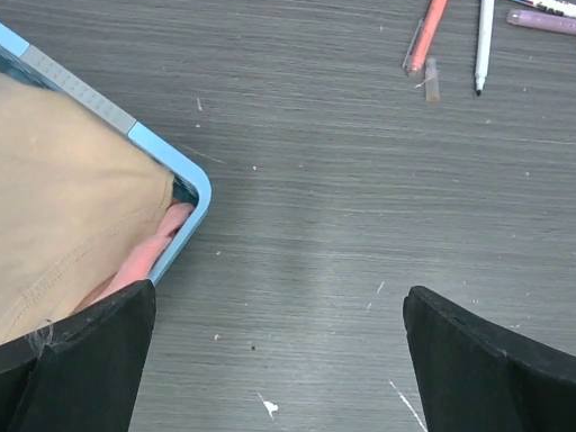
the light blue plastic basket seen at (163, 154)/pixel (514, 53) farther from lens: pixel (514, 53)
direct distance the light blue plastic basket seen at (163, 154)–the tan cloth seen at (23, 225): 10 centimeters
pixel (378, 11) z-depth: 37 centimeters
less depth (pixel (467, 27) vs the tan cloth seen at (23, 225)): the tan cloth seen at (23, 225)
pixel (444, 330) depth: 11 centimeters
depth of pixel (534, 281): 36 centimeters
